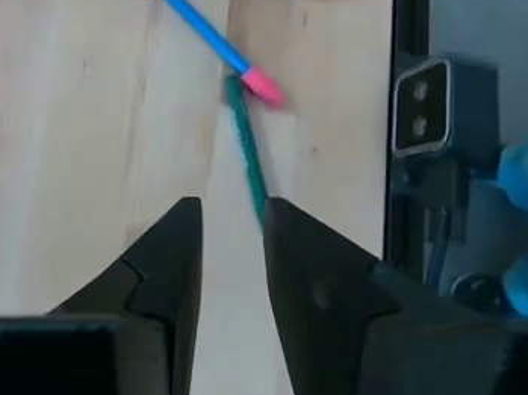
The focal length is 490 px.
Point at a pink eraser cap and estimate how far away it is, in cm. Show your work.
Pixel: (257, 80)
Opposite edges: (247, 73), (284, 102)
Size in pixels = sqrt((284 - 247)**2 + (102 - 73)**2) = 47 px
Actual size ~ 2.5 cm
Distance = focal length * actual size / size in pixels = 490 * 2.5 / 47 = 26.1 cm
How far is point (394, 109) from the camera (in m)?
0.256
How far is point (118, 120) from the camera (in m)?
0.256
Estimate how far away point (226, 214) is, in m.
0.252
